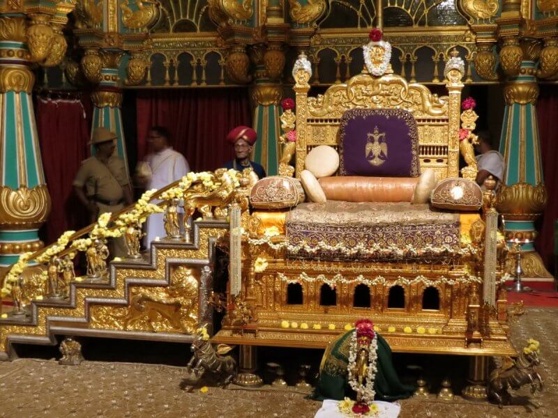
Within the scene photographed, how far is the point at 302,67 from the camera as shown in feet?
21.0

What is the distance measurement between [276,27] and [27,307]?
420cm

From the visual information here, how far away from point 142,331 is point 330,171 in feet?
6.58

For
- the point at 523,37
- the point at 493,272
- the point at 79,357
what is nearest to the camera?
the point at 493,272

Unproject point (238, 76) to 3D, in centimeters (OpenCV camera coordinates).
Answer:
(-46, -154, 866)

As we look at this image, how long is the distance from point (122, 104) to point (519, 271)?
5210 mm

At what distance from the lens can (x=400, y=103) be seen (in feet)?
20.8

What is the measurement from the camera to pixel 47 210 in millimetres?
7555

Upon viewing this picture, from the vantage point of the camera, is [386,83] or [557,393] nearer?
[557,393]

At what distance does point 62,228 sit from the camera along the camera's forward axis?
9039mm

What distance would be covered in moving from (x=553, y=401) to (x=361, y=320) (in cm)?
134

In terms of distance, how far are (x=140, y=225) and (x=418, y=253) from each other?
85.5 inches

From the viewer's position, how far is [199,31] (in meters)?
8.99

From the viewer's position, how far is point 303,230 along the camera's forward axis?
5.11 metres

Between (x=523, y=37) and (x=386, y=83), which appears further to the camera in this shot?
(x=523, y=37)

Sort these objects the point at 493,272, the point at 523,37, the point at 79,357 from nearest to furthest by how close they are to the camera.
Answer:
the point at 493,272 < the point at 79,357 < the point at 523,37

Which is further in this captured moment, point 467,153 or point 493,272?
point 467,153

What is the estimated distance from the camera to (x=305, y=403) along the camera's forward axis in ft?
15.4

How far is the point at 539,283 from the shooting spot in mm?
8195

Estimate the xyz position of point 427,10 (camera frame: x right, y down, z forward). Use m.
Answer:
(1.69, -2.26, 8.50)

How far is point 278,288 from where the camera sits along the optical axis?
518 cm

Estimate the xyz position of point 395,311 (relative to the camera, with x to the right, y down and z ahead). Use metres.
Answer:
(0.79, 0.70, 5.07)

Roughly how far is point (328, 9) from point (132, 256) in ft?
14.1
